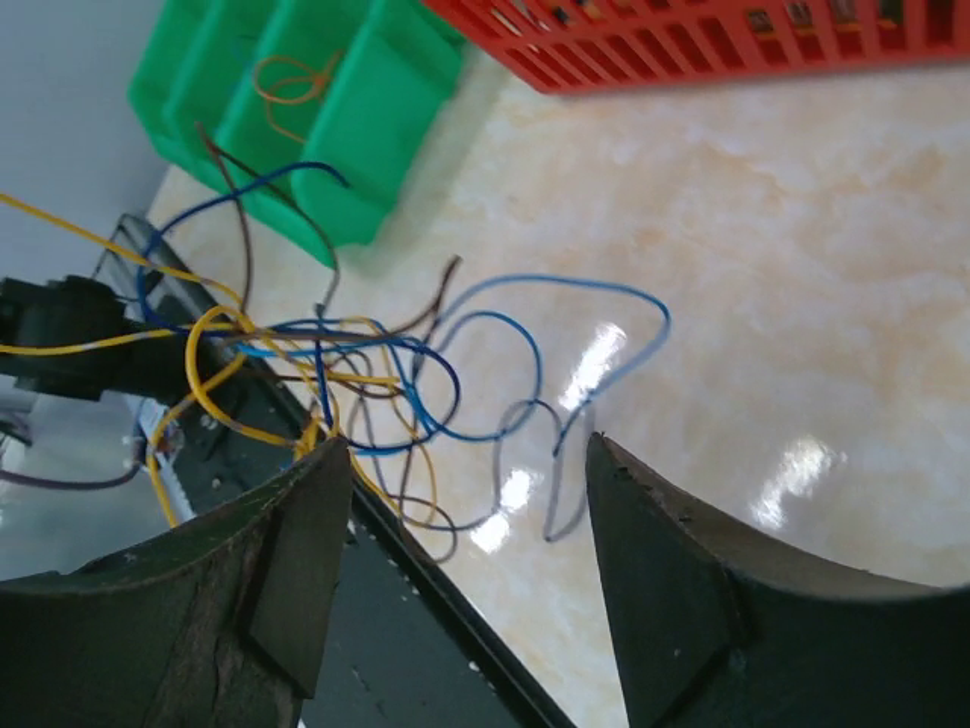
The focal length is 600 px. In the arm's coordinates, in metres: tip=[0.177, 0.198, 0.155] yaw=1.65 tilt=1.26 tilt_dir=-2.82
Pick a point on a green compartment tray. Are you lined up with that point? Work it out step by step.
Green compartment tray: at (399, 67)
Spot straight below the gripper: (667, 497)
Error right in the image ≈ -0.127 m
Error up in the image ≈ 0.268 m
Image right, in the arm's axes = (cos(yaw), sin(yaw)) = (cos(1.65), sin(1.65)) = (-0.079, 0.997)
Image up, in the arm's axes = (-sin(yaw), cos(yaw)) = (-0.997, -0.079)
Move = error right × image right + error up × image up = -0.127 × (-0.079, 0.997) + 0.268 × (-0.997, -0.079) = (-0.257, -0.148) m
New position = tip + move = (0.177, 0.198) + (-0.257, -0.148) = (-0.080, 0.050) m
Length of the move = √((-0.257)² + (-0.148)²) = 0.297 m
Lined up (within 0.02 m)? 0.297 ≥ 0.02, so no
